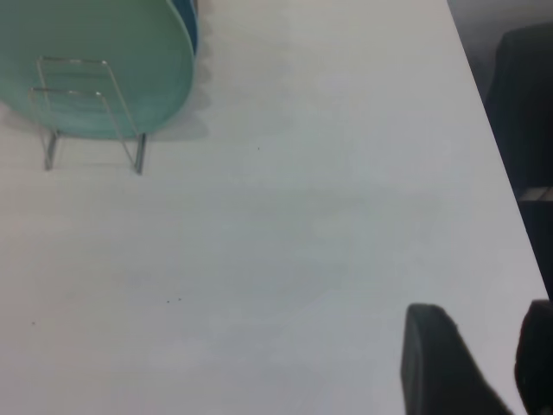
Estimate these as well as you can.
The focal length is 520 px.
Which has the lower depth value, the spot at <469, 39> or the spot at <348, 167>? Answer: the spot at <348, 167>
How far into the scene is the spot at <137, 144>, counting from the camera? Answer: 20.6 inches
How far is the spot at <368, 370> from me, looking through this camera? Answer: 16.7 inches
